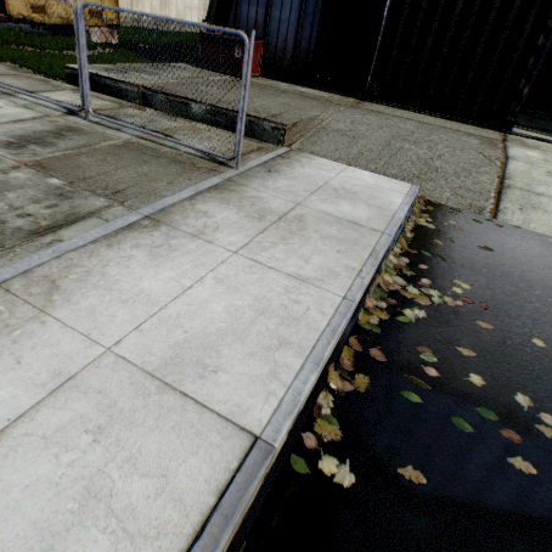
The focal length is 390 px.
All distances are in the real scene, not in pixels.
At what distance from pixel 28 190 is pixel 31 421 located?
361 centimetres

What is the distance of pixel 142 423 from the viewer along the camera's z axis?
2632 millimetres

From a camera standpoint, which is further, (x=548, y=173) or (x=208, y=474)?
(x=548, y=173)

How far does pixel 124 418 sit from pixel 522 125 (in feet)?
51.4

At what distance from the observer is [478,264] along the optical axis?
18.4ft

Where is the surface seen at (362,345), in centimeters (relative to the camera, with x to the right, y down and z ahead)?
(84, 65, 386)

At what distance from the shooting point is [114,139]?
7.14m

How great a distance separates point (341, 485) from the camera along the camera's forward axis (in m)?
2.73

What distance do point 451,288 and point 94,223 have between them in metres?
4.45

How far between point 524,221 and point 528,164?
2.07m

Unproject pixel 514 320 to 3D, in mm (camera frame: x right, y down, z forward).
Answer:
(2771, 489, 4610)

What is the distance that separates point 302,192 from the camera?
6332 millimetres

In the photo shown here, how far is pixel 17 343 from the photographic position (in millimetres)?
2985

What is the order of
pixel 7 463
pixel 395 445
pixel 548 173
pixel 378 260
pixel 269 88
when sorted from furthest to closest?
1. pixel 269 88
2. pixel 548 173
3. pixel 378 260
4. pixel 395 445
5. pixel 7 463

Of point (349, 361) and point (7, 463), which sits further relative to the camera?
point (349, 361)

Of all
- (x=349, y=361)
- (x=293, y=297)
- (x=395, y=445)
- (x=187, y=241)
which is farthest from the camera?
(x=187, y=241)

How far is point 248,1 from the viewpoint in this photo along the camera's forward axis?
42.9 ft

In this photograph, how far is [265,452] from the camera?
261 centimetres

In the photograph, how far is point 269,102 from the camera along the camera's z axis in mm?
9868

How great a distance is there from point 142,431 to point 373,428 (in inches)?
66.7

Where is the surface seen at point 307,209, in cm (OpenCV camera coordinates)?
(47, -102, 580)

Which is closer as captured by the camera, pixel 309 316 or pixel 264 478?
pixel 264 478

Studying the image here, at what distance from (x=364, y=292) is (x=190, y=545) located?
3.06m
